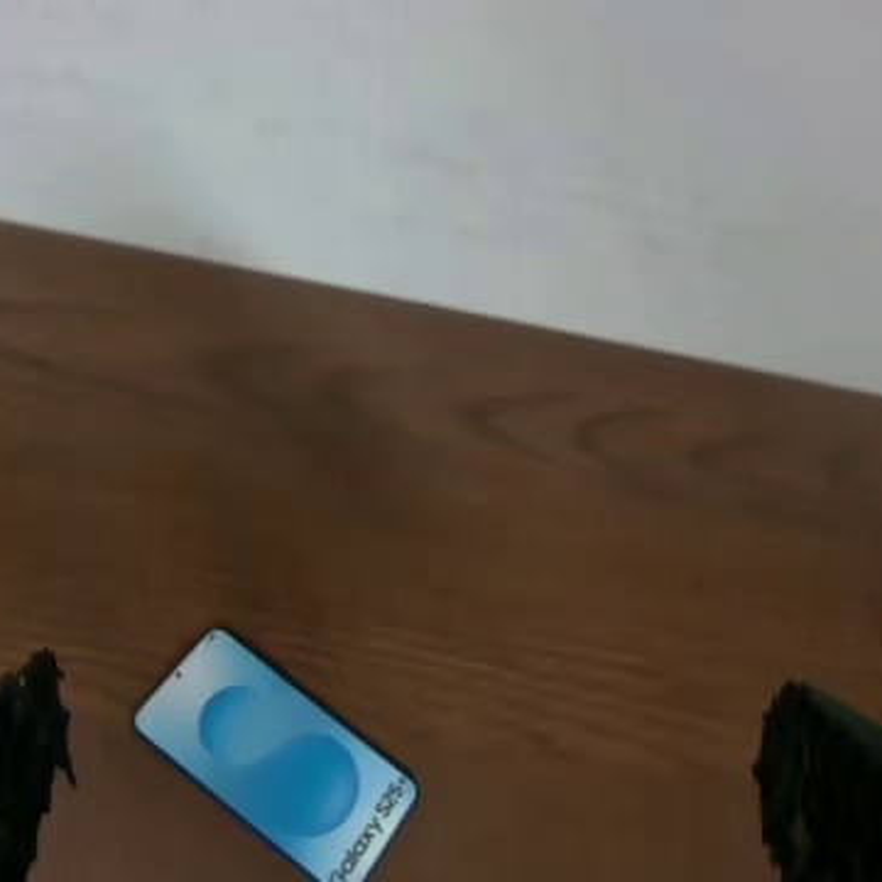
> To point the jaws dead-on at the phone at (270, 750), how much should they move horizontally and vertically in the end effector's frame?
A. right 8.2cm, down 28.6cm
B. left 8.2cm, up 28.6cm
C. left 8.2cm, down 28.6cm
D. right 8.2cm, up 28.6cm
C. left 8.2cm, down 28.6cm
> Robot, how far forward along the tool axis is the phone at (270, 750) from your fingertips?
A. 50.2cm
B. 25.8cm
B. 25.8cm
